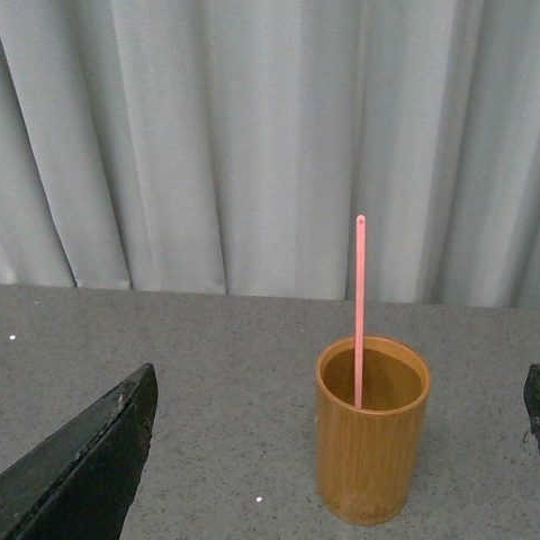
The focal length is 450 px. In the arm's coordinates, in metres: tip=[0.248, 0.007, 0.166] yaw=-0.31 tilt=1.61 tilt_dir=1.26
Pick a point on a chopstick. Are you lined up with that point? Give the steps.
Chopstick: at (361, 305)
Spot straight below the gripper: below the picture
Gap right in the picture ≈ 0.041 m
Gap up in the picture ≈ 0.220 m
Picture right, in the arm's axes = (cos(yaw), sin(yaw)) = (cos(-0.31), sin(-0.31)) = (0.952, -0.305)
Picture up, in the arm's axes = (-sin(yaw), cos(yaw)) = (0.305, 0.952)
Move = gap right × picture right + gap up × picture up = 0.041 × (0.952, -0.305) + 0.220 × (0.305, 0.952) = (0.106, 0.197) m
Goal = tip + move = (0.248, 0.007) + (0.106, 0.197) = (0.354, 0.204) m
Length of the move = √(0.106² + 0.197²) = 0.224 m
Lined up (within 0.02 m)? 0.224 ≥ 0.02, so no
